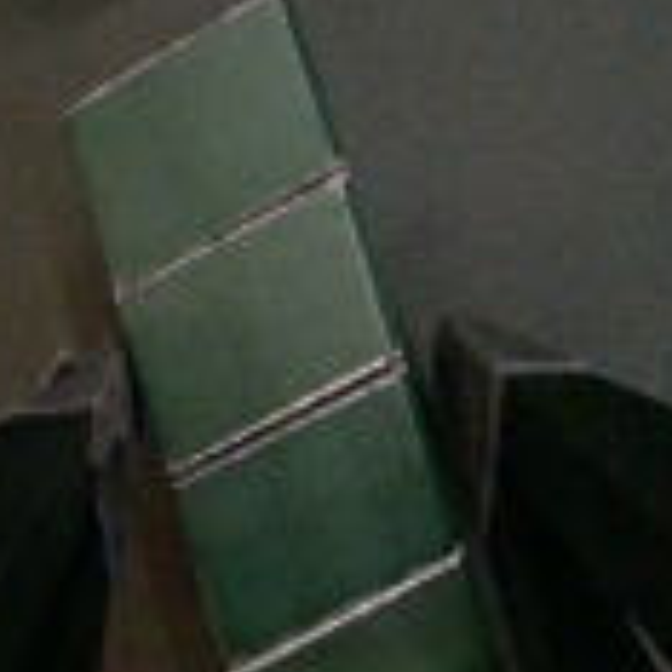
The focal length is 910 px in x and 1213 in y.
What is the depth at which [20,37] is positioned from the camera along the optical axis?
163mm

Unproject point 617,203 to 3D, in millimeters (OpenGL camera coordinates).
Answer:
(49, 18, -164)

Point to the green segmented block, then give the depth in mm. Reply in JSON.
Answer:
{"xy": [284, 427], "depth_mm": 125}

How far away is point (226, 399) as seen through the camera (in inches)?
4.91

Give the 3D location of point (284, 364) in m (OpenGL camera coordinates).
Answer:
(-0.007, -0.003, -0.125)

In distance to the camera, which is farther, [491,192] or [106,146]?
[491,192]

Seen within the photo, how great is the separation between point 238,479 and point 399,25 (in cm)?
7.4

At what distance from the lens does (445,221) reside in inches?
6.45

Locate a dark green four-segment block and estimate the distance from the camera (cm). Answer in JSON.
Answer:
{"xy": [226, 157], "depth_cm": 12.6}

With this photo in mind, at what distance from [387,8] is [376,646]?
86 millimetres

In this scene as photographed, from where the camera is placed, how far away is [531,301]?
0.164 m

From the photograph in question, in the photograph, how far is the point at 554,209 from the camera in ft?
0.539

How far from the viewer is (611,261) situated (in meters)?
0.164

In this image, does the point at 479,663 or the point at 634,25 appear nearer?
the point at 479,663

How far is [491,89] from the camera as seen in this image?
165mm

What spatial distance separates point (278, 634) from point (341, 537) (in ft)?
0.043

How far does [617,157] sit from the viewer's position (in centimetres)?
16.5

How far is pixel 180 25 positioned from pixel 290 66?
4.6 cm
